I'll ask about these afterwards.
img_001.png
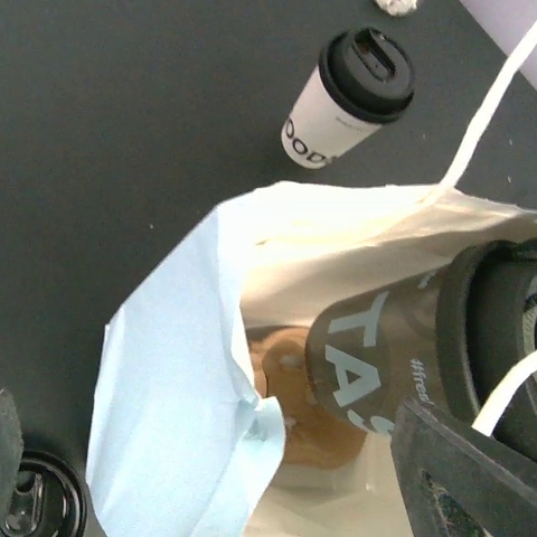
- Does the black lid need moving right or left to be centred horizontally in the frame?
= left
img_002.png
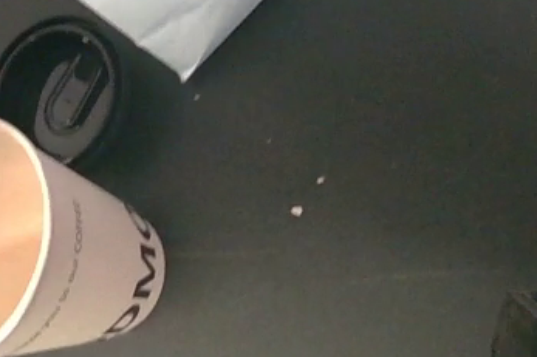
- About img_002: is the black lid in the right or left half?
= left
